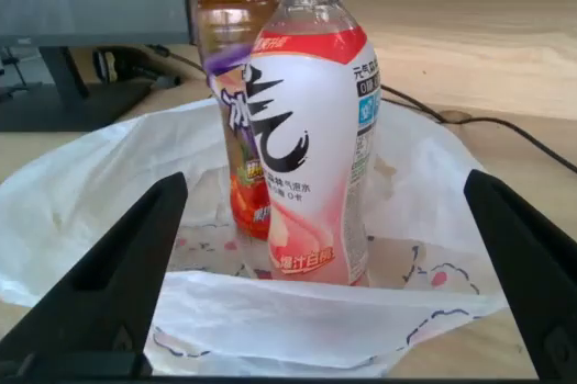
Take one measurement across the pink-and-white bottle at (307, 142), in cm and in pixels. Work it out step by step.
Real span ≈ 5.6 cm
Opposite edges: (256, 142), (373, 142)
Apparent span = 373 - 256 = 117 px
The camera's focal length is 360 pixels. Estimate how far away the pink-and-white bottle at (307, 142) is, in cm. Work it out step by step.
Distance from the camera = focal length · real span / apparent span = 360 · 5.6 / 117 = 17.2 cm
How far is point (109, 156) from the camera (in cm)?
28.9
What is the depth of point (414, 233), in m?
0.23
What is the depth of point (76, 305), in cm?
6.9
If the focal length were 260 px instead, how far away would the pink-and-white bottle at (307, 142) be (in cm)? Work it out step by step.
Distance from the camera = focal length · real span / apparent span = 260 · 5.6 / 117 = 12.4 cm
